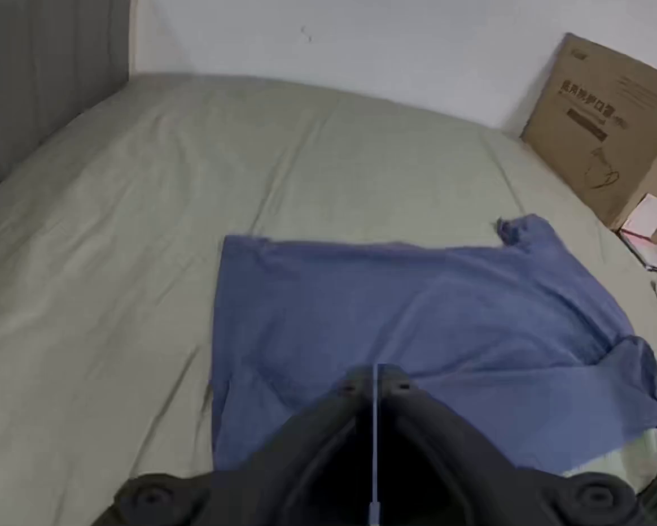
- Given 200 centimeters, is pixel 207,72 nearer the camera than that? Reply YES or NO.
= YES
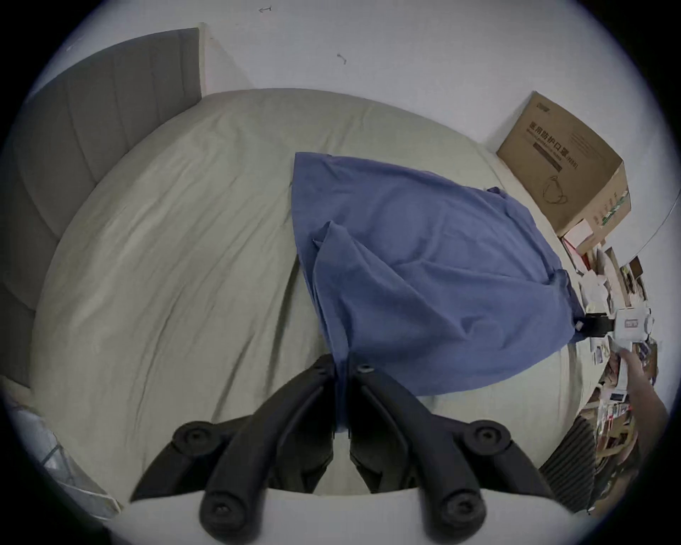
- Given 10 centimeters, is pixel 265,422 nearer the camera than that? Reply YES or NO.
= YES
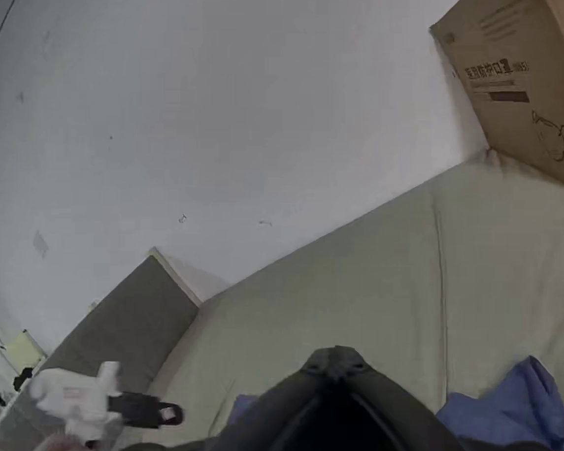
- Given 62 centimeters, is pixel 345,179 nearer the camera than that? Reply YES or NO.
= NO
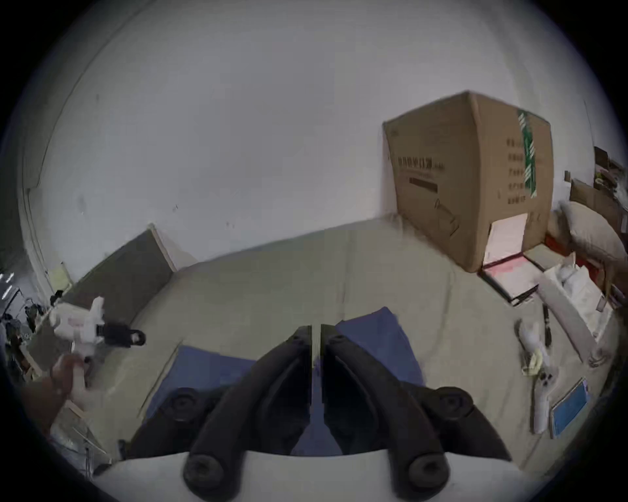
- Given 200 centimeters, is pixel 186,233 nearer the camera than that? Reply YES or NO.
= YES
